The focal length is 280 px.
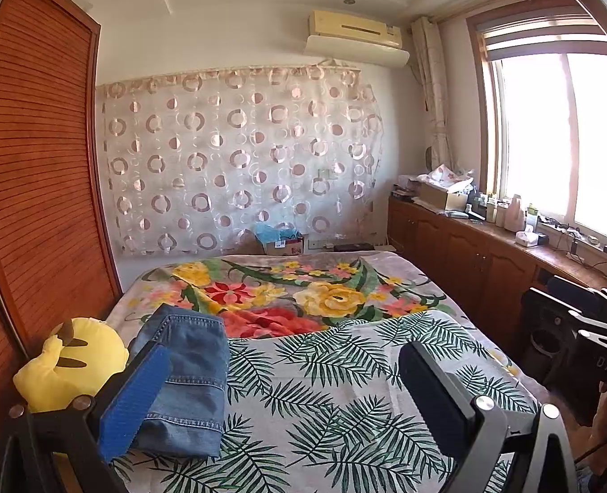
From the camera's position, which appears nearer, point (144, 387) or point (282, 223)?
point (144, 387)

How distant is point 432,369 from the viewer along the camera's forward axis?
8.9 centimetres

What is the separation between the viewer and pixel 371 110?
203.0 cm

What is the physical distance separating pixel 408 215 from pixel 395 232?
0.807 ft

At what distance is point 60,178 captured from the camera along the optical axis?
0.681 m

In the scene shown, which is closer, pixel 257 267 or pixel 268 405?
pixel 268 405

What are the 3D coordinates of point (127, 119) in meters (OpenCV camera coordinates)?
(-1.278, -0.983, 1.604)

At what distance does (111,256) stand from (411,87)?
101.37 inches

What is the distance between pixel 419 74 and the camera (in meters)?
1.952

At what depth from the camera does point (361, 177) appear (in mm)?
2167

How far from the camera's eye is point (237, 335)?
90.9 centimetres

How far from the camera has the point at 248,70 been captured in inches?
68.49

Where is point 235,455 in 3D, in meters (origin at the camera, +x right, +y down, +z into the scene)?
(-0.081, 0.260, 0.266)

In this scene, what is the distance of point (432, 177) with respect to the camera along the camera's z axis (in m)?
1.866

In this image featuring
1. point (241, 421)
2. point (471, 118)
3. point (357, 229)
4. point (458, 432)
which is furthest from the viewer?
point (357, 229)

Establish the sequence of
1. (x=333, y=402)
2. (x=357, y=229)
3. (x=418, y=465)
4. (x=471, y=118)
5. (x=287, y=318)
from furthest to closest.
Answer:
1. (x=357, y=229)
2. (x=471, y=118)
3. (x=287, y=318)
4. (x=333, y=402)
5. (x=418, y=465)

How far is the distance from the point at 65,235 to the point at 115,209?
1.266m

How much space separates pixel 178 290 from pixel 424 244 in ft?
5.400

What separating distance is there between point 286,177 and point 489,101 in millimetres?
1687

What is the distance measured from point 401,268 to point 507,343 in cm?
77.4

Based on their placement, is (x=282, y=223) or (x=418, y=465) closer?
(x=418, y=465)

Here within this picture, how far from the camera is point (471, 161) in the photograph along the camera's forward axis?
68.64 inches

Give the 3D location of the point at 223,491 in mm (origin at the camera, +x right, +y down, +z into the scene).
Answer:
(-86, 279, 212)
